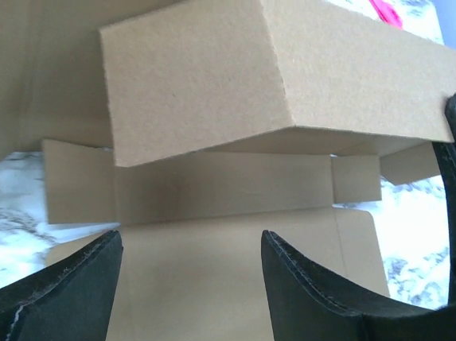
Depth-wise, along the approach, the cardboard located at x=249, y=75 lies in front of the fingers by 2 centimeters.
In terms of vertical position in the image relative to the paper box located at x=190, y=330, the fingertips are further up.
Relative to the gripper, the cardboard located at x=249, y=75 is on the right.
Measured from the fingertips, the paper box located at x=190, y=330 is 15 centimeters away.
